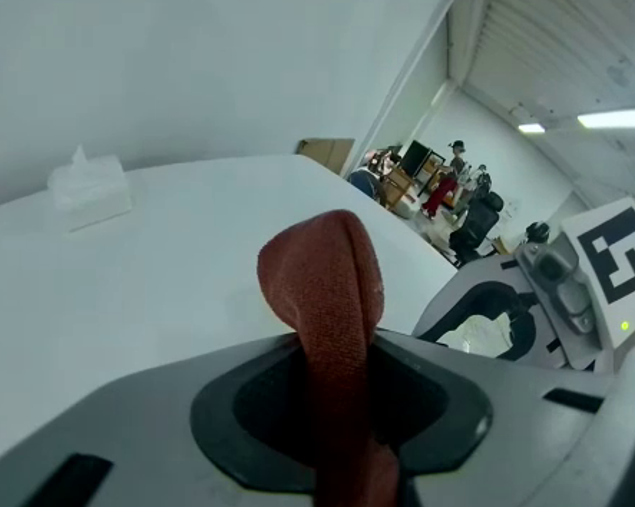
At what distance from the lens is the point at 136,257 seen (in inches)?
8.76

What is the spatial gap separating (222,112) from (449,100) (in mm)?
4615

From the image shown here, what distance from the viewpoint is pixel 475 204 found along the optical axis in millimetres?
2192

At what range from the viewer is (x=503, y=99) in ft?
8.044

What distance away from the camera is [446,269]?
0.460 meters

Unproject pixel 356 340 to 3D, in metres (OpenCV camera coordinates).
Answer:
(0.016, 0.037, 0.088)

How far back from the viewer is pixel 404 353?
8.1cm

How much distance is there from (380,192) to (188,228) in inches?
76.00

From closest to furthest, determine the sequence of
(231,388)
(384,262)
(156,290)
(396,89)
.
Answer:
(231,388), (156,290), (384,262), (396,89)

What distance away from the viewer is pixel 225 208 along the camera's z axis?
0.337 m

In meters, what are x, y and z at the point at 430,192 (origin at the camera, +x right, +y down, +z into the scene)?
(2.045, -1.075, 3.485)

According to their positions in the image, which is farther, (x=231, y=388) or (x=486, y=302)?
(x=486, y=302)

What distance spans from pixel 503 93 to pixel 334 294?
4640mm

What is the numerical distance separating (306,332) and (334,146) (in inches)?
46.30

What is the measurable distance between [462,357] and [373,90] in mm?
1334

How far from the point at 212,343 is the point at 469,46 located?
3.516 meters

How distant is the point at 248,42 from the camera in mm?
357

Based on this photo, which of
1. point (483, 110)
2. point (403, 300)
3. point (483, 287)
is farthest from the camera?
point (483, 110)

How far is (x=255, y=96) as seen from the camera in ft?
1.657

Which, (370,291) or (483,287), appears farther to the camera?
(483,287)

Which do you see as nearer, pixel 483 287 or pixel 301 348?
pixel 301 348

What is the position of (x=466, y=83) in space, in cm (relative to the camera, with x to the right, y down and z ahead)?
(283.2, -319.2, 280.5)

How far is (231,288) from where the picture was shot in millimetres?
254
